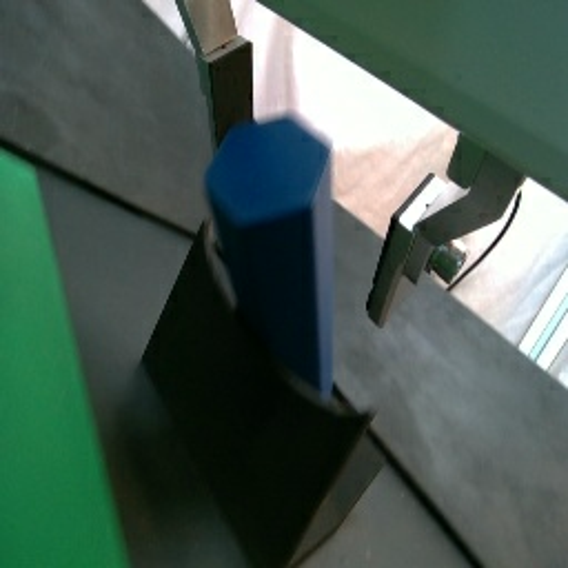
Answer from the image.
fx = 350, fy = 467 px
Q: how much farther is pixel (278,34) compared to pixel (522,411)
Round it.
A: roughly 0.44m
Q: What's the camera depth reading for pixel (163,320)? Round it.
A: roughly 0.20m
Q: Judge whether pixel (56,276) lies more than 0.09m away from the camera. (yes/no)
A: yes
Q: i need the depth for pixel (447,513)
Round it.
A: roughly 0.31m
